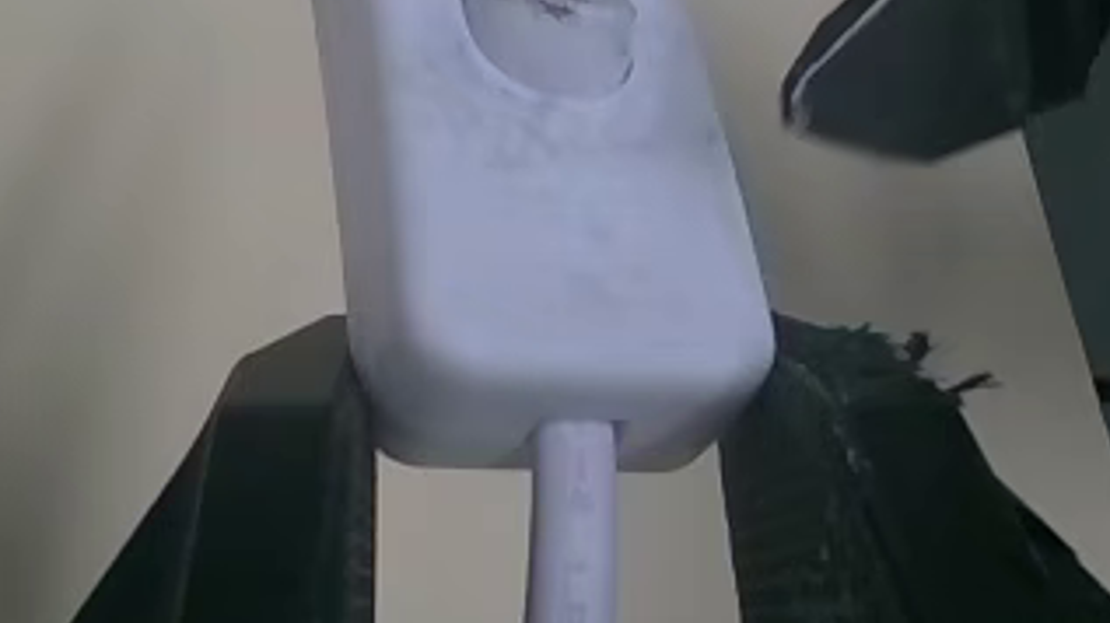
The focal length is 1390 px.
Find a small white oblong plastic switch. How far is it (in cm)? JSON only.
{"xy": [547, 250], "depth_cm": 8.7}
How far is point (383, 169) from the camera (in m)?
0.09
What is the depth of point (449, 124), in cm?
9.0
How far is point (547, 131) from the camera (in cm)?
9.2
